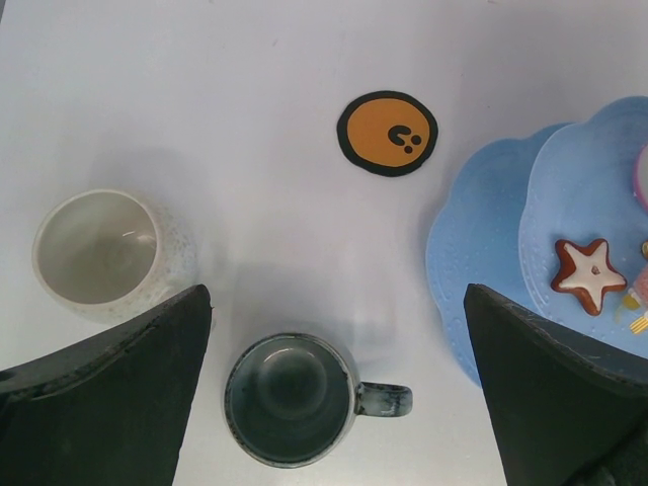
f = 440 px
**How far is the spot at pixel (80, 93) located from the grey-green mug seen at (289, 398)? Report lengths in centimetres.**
31.3 cm

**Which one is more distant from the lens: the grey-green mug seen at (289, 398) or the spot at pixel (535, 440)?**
The grey-green mug seen at (289, 398)

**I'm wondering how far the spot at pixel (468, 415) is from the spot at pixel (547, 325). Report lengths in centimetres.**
28.2 cm

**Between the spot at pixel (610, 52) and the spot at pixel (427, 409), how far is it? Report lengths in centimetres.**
39.0 cm

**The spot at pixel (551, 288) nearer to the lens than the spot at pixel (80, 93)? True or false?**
True

